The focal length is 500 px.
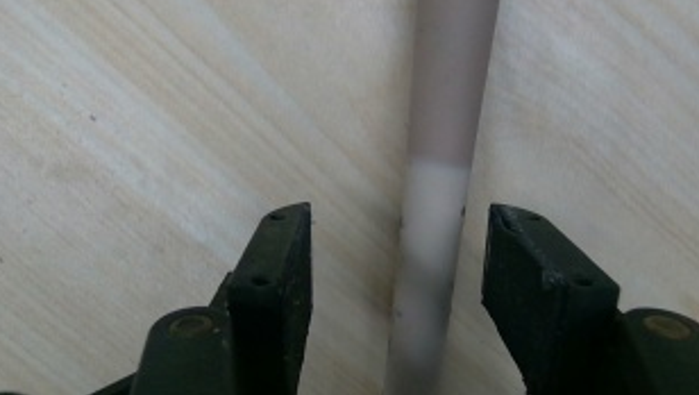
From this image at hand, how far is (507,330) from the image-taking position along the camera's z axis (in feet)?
0.29

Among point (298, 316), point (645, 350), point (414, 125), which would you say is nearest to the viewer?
point (645, 350)

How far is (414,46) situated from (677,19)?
0.07 m

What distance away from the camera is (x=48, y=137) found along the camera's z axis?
0.12 meters

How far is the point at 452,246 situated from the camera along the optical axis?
3.79 inches

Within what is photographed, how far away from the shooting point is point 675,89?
0.12 meters

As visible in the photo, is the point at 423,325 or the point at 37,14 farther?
the point at 37,14

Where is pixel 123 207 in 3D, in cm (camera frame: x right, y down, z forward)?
(-5.6, 0.3, 12.4)

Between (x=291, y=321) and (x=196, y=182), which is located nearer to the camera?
(x=291, y=321)

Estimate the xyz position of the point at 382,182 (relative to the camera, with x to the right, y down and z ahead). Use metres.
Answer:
(0.008, -0.004, 0.123)

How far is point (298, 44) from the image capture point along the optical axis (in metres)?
0.12

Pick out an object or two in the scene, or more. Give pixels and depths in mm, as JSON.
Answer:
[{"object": "thin pinkish rod", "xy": [441, 155], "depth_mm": 101}]

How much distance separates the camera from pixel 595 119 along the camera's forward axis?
0.401 ft

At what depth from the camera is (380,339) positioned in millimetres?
126

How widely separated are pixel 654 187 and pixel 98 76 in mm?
141

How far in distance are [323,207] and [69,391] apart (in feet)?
0.27

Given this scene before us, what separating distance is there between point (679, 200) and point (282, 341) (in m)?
0.11

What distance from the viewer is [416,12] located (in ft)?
0.39
